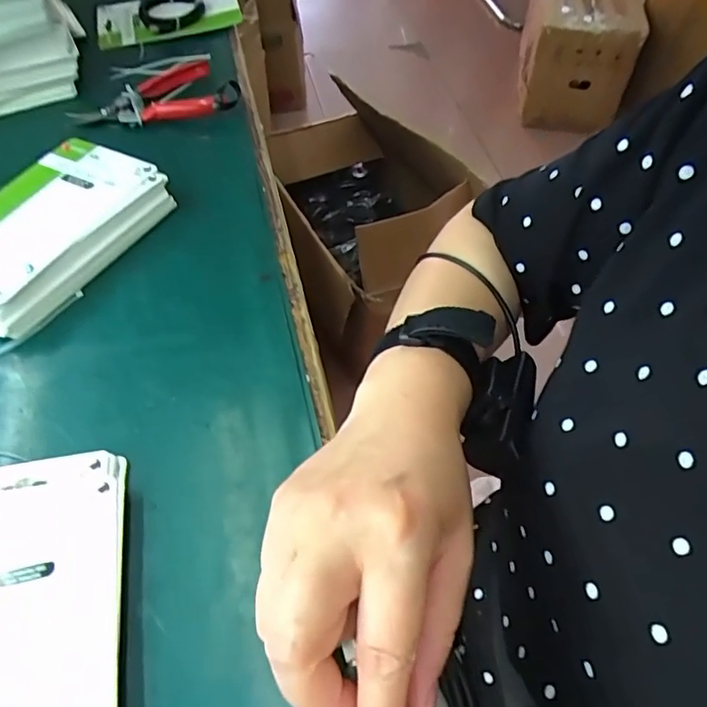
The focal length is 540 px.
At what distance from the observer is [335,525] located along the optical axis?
0.625 ft

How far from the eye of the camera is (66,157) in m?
0.478

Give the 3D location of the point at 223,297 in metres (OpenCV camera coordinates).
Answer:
(-0.104, -0.044, 0.430)

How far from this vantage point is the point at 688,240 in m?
0.227

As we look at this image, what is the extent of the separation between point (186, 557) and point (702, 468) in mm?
264

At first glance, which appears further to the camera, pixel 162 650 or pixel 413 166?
pixel 413 166

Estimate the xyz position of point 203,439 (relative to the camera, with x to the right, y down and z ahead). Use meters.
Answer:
(-0.099, 0.056, 0.353)

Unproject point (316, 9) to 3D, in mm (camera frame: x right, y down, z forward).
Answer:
(-148, -1352, 2120)

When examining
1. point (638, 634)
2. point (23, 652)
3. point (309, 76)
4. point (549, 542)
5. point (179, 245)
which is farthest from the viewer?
point (309, 76)

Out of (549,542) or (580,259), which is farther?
(580,259)

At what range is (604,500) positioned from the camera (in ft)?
0.721

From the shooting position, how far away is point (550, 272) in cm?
31.5

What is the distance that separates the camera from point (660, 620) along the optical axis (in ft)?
0.619

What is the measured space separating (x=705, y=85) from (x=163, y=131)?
1.592 ft

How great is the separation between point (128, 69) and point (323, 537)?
24.39 inches

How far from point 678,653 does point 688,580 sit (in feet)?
0.078

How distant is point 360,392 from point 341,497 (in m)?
0.076

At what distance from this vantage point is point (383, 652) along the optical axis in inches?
6.89

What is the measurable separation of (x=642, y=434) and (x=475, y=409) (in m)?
0.086

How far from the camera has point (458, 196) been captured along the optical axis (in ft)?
3.376

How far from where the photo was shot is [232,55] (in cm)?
62.8

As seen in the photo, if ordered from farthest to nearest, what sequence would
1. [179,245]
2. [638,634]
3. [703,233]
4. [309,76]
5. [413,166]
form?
[309,76]
[413,166]
[179,245]
[703,233]
[638,634]

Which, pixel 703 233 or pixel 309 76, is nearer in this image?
pixel 703 233
